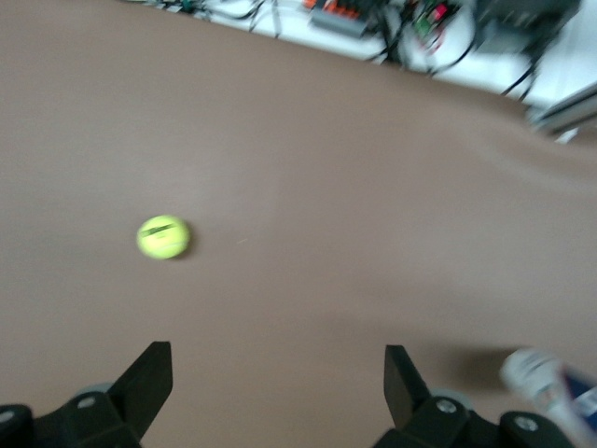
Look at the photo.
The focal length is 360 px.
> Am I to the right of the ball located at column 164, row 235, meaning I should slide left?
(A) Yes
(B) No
A
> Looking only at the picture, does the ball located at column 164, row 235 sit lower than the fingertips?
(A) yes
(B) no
B
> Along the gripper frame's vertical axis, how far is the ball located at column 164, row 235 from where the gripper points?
0.016m up
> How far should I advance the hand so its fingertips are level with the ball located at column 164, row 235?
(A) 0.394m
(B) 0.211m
A
